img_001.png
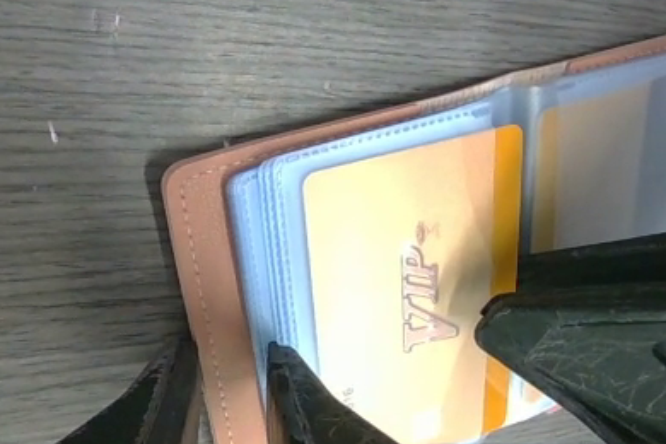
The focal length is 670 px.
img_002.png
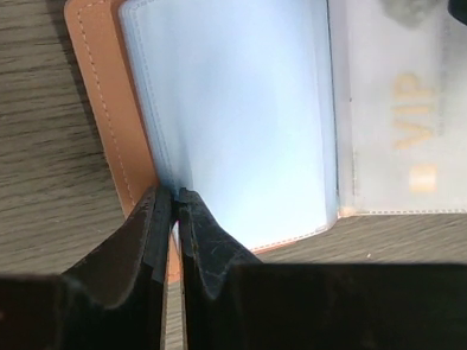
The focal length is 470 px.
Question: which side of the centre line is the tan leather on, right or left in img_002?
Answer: Left

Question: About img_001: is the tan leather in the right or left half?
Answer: Left

